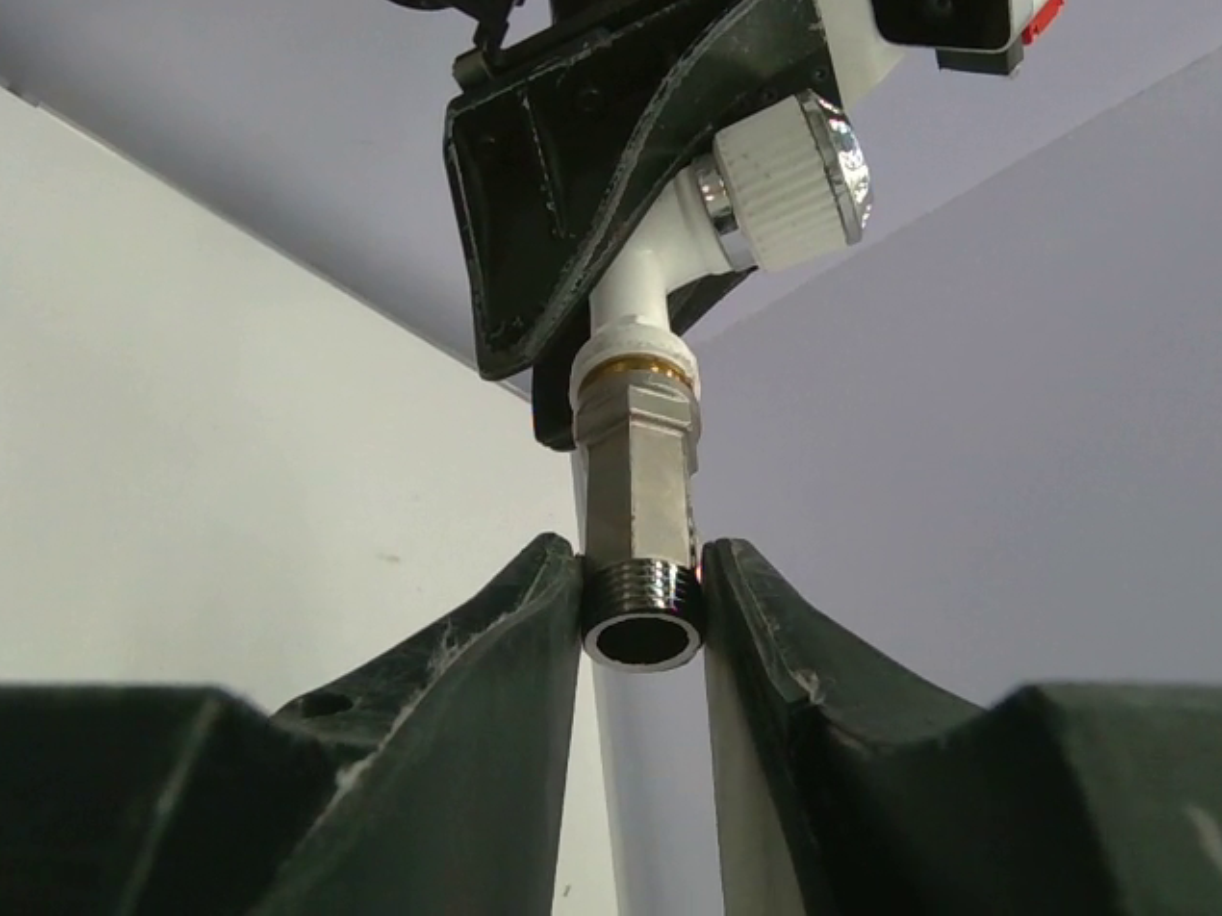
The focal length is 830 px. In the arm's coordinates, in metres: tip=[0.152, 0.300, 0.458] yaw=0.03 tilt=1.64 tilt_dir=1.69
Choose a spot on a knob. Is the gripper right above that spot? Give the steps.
Knob: pixel (791, 178)
Where the gripper would land: (640, 552)
Gap right in the image ≈ -0.004 m
Gap up in the image ≈ 0.085 m
Image right, in the arm's axes = (cos(yaw), sin(yaw)) = (cos(0.03), sin(0.03)) = (1.000, 0.030)
Image up, in the arm's axes = (-sin(yaw), cos(yaw)) = (-0.030, 1.000)
Move = gap right * image right + gap up * image up = -0.004 * (1.000, 0.030) + 0.085 * (-0.030, 1.000) = (-0.007, 0.085) m
New position = tip + move = (0.152, 0.300) + (-0.007, 0.085) = (0.145, 0.385) m
Distance to move = sqrt((-0.007)^2 + 0.085^2) = 0.085 m
Lined up (within 0.02 m)? 0.085 >= 0.02, so no
